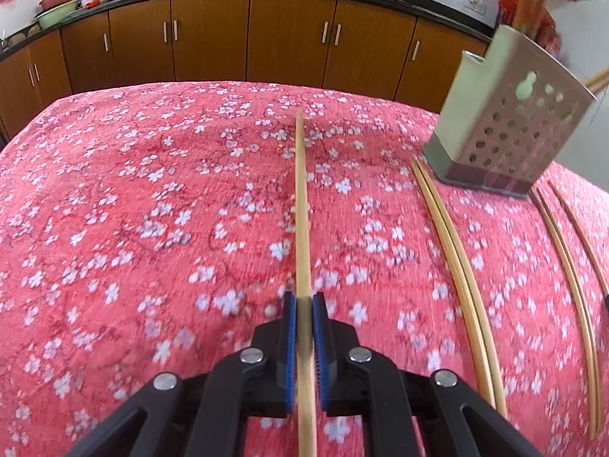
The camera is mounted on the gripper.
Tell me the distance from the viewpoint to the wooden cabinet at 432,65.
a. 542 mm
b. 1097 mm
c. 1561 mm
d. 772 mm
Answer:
b
